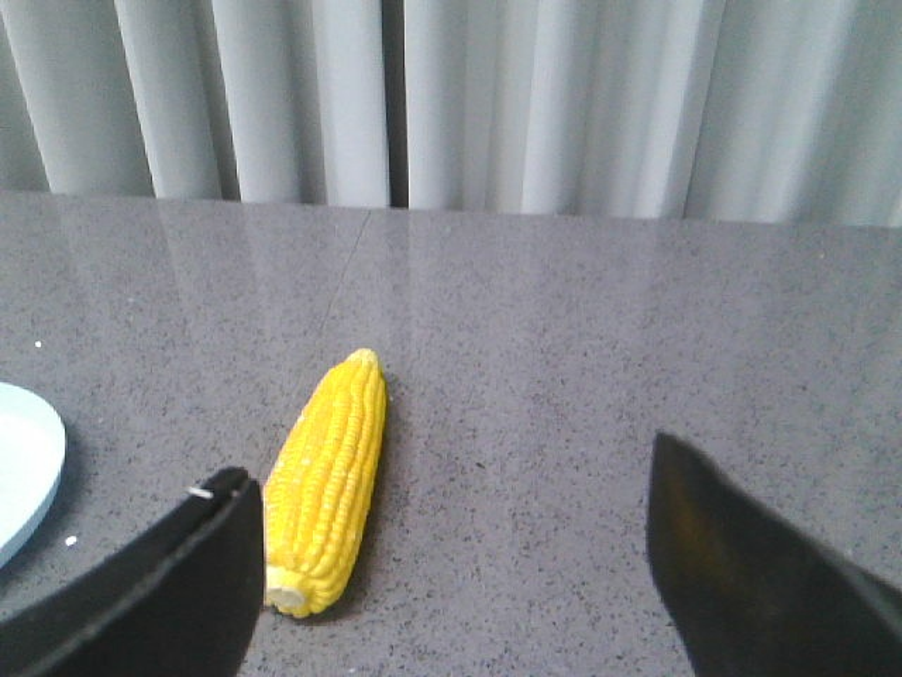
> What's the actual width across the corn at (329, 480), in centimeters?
5.1 cm.
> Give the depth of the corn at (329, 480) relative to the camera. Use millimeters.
328 mm.
